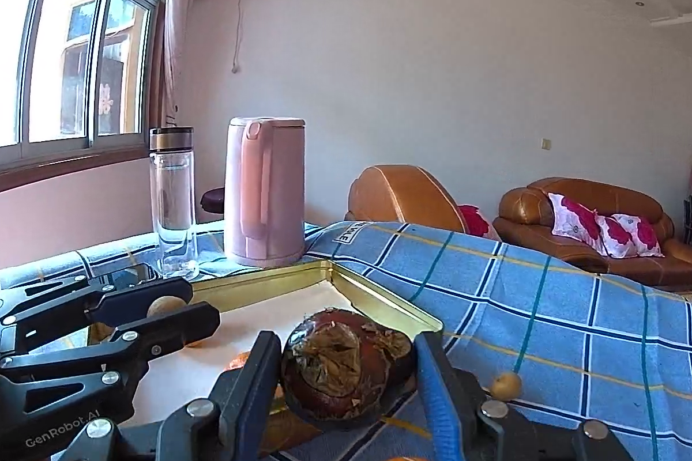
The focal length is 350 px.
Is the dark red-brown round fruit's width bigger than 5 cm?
No

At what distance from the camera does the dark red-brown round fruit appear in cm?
10.0

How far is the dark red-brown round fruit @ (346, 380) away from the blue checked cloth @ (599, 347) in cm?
37.5

